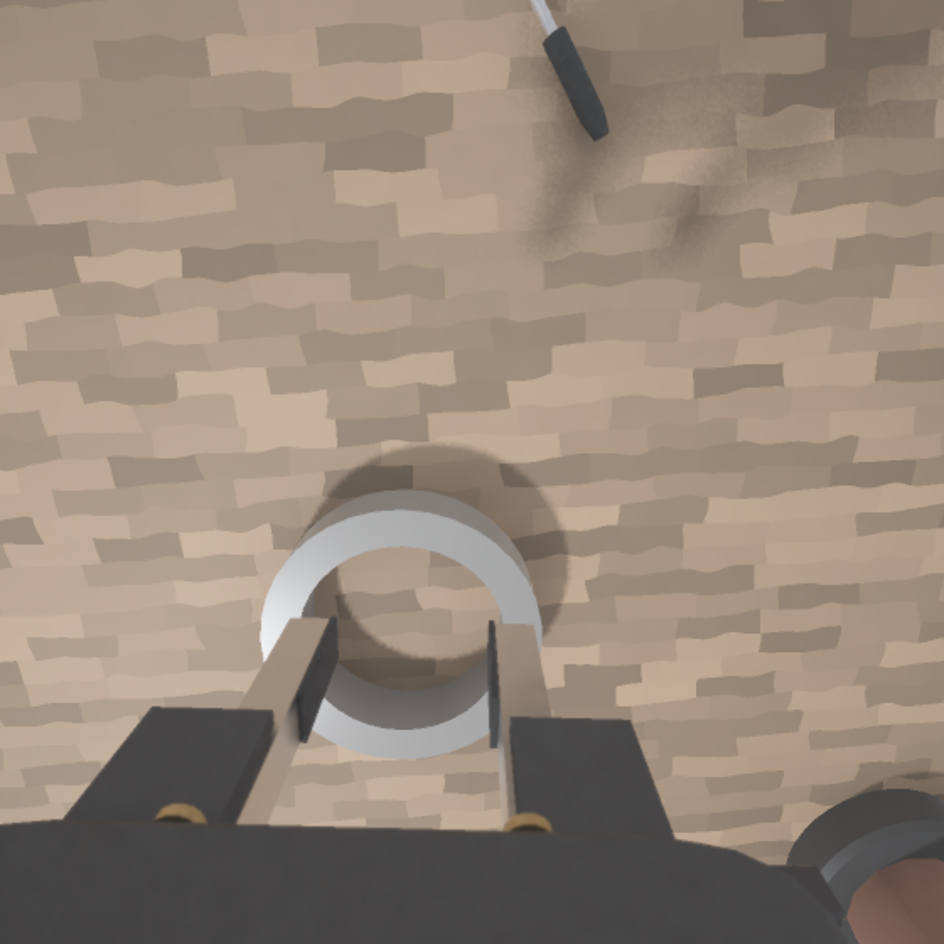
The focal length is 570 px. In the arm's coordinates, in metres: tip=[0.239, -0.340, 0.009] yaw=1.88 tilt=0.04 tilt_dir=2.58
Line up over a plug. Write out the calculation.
Plug: pixel (572, 73)
Where the gripper would land: (433, 487)
Gap right in the image: about 0.042 m
Gap up in the image: about 0.137 m
Image right, in the arm's axes = (cos(yaw), sin(yaw)) = (cos(1.88), sin(1.88)) = (-0.304, 0.953)
Image up, in the arm's axes = (-sin(yaw), cos(yaw)) = (-0.953, -0.304)
Move = gap right * image right + gap up * image up = 0.042 * (-0.304, 0.953) + 0.137 * (-0.953, -0.304) = (-0.143, -0.002) m
New position = tip + move = (0.239, -0.340) + (-0.143, -0.002) = (0.096, -0.342) m
Distance to move = sqrt((-0.143)^2 + (-0.002)^2) = 0.143 m
Lined up before the move (within 0.02 m)? 0.143 >= 0.02, so no
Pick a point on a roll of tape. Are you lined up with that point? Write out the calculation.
Roll of tape: pixel (371, 705)
Where the gripper would land: (433, 487)
Gap right in the image: about -0.023 m
Gap up in the image: about -0.088 m
Image right, in the arm's axes = (cos(yaw), sin(yaw)) = (cos(1.88), sin(1.88)) = (-0.304, 0.953)
Image up, in the arm's axes = (-sin(yaw), cos(yaw)) = (-0.953, -0.304)
Move = gap right * image right + gap up * image up = -0.023 * (-0.304, 0.953) + (-0.088) * (-0.953, -0.304) = (0.091, 0.005) m
New position = tip + move = (0.239, -0.340) + (0.091, 0.005) = (0.330, -0.335) m
Distance to move = sqrt(0.091^2 + 0.005^2) = 0.091 m
Lined up (within 0.02 m)? 0.091 >= 0.02, so no
